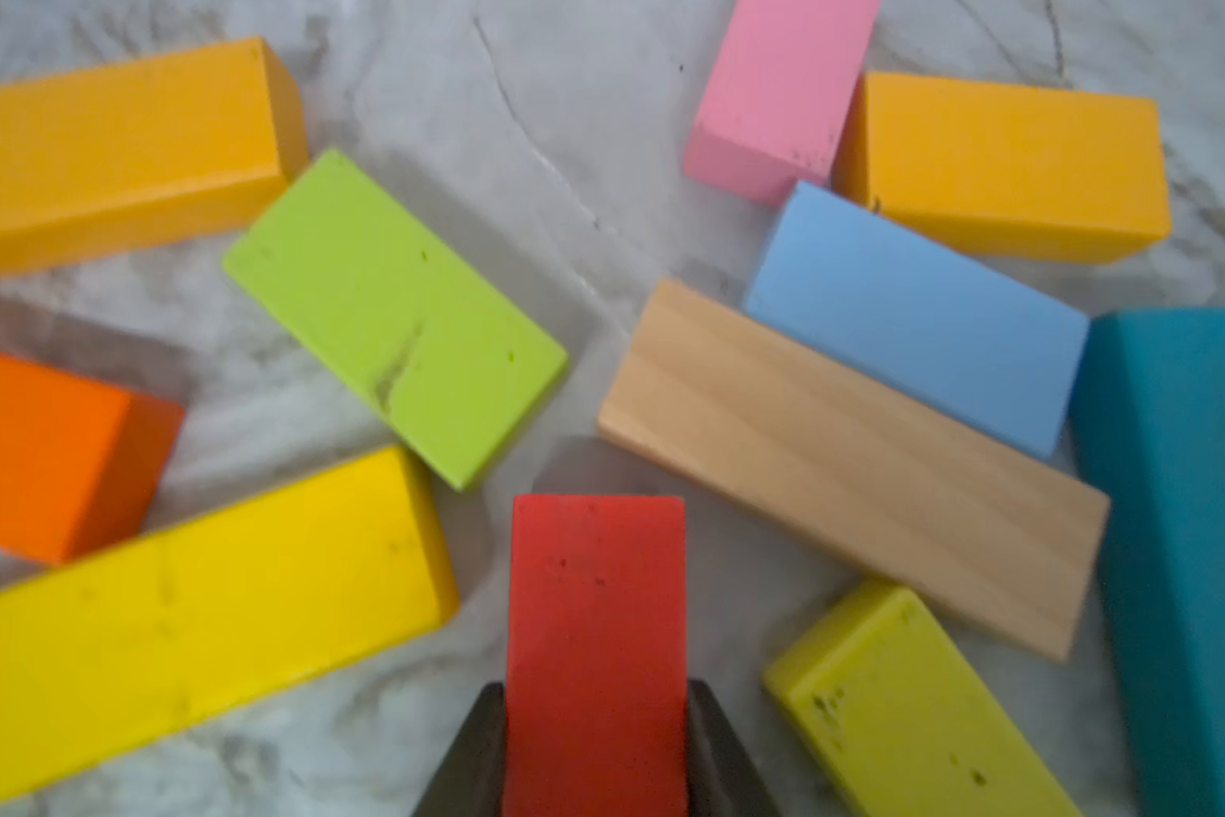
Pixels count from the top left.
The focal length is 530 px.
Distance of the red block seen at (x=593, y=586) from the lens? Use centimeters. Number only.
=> 8.3
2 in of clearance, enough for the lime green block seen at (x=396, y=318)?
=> Yes
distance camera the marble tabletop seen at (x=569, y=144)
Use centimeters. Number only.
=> 11.7
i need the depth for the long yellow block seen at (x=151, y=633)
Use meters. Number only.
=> 0.085
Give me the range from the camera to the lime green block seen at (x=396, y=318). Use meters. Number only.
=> 0.095
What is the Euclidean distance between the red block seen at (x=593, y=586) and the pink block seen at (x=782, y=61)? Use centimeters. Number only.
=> 10.1
